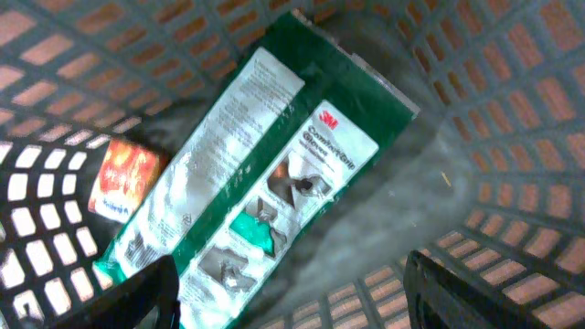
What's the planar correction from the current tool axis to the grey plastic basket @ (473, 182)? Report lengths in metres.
Move the gripper 0.160 m to the right and 0.056 m down.

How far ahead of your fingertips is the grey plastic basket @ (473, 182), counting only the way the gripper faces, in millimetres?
Something like 157 mm.

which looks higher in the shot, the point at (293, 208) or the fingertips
The point at (293, 208) is higher in the shot.

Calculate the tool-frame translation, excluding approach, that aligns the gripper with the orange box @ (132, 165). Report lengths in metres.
The alignment correction needed for the orange box @ (132, 165) in the end effector's frame is 0.148 m to the left and 0.049 m down.

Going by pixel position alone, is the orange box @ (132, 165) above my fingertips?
Yes.

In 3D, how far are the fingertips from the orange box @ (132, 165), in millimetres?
My estimate: 234 mm.

